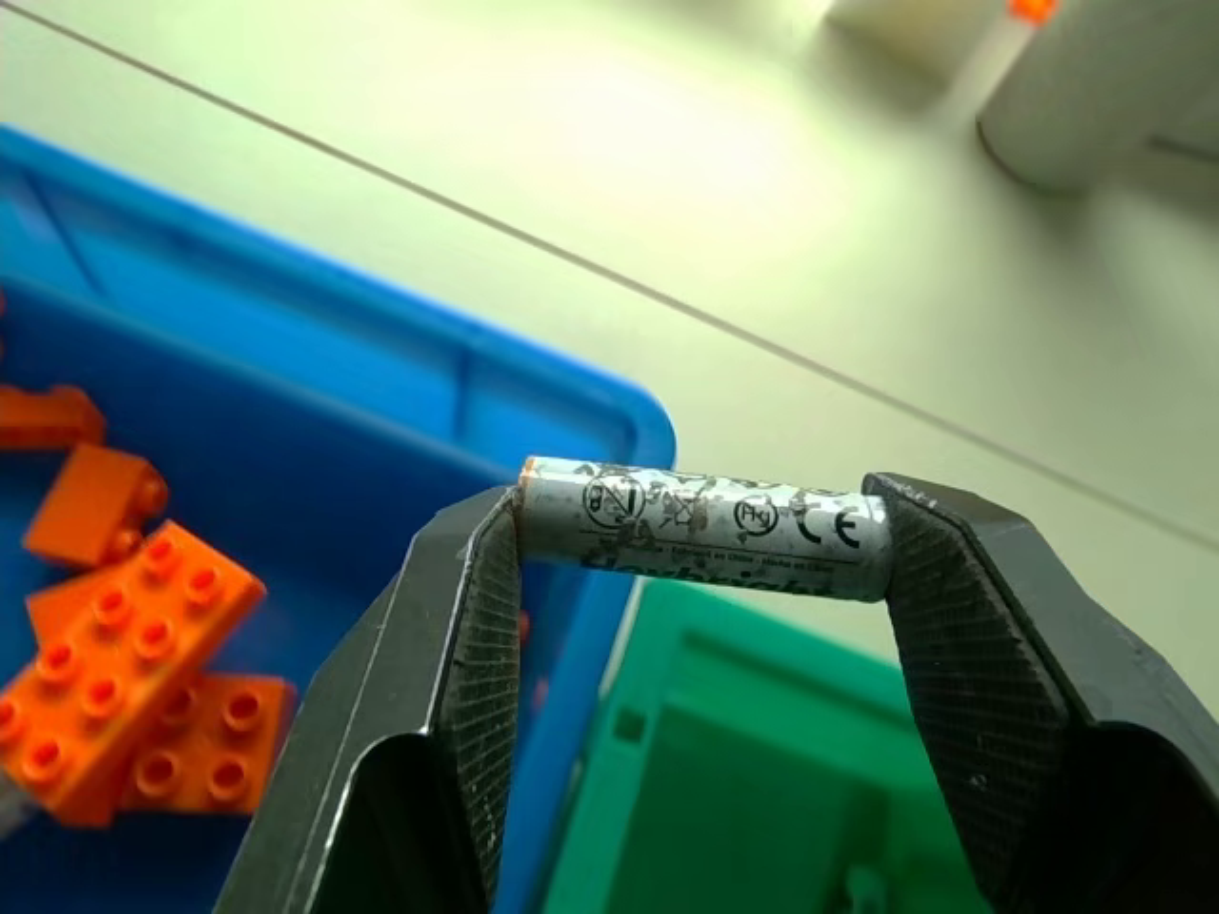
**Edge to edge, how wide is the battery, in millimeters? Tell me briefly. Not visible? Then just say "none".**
It's about 14 millimeters across.

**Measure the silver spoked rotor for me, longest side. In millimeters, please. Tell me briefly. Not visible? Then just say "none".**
none

